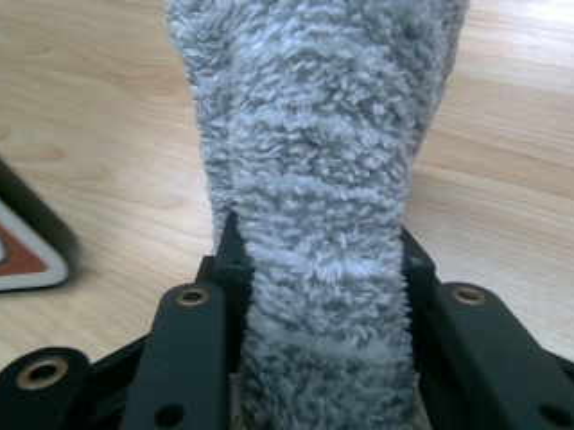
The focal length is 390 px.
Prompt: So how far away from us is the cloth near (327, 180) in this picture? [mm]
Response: It's roughly 70 mm from the lens.

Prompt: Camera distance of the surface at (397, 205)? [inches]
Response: 2.9 in, roughly.

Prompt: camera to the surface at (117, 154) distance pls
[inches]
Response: 8.0 in or so.

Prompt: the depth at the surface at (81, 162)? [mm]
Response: Roughly 207 mm.

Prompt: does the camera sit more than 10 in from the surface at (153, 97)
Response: no

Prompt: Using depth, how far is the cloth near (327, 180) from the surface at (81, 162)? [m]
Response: Straight line: 0.183 m.

